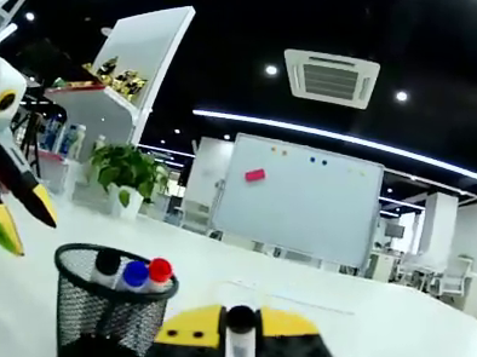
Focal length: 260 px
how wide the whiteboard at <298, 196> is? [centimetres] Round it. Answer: 58 centimetres
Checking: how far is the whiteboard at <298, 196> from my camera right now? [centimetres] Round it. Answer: 139 centimetres
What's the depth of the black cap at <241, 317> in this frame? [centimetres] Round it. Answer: 11 centimetres
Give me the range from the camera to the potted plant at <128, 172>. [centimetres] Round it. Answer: 90 centimetres
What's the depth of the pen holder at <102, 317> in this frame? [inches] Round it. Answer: 4 inches
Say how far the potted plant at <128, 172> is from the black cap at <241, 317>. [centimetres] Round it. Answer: 91 centimetres
